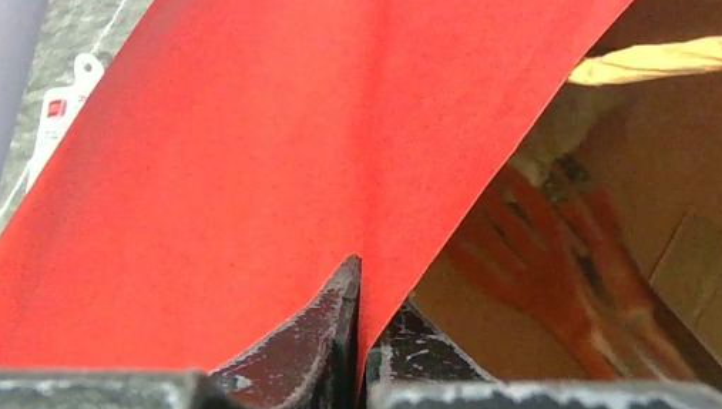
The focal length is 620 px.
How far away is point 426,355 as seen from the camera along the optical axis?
0.087 meters

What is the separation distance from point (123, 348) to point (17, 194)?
0.949 ft

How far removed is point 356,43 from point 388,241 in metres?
0.072

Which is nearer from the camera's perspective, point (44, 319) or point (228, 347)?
point (228, 347)

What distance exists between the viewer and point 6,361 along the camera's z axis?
0.847 ft

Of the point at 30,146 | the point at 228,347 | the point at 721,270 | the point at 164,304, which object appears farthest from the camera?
the point at 30,146

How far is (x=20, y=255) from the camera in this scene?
266 millimetres

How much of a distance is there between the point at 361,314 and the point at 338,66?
9.2 centimetres

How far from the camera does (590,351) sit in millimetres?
245

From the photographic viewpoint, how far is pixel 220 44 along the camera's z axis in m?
0.215

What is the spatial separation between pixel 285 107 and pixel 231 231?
0.041 m

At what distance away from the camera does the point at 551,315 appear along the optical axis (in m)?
0.249

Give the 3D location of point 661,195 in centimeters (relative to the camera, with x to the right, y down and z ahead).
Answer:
(11.6, -0.3, 23.1)

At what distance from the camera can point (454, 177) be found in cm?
12.5

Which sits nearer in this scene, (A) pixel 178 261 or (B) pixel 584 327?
(A) pixel 178 261

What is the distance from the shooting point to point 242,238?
184 mm

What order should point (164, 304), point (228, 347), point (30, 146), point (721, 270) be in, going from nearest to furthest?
point (228, 347), point (164, 304), point (721, 270), point (30, 146)

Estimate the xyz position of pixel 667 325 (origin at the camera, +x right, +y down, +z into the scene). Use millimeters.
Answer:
(124, 49, 241)

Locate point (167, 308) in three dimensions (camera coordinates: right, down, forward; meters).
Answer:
(-0.061, 0.033, 0.197)

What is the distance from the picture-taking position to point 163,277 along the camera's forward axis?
0.203m

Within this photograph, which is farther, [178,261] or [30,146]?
[30,146]

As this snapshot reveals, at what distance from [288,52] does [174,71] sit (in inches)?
2.28

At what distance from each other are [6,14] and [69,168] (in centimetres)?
29.6
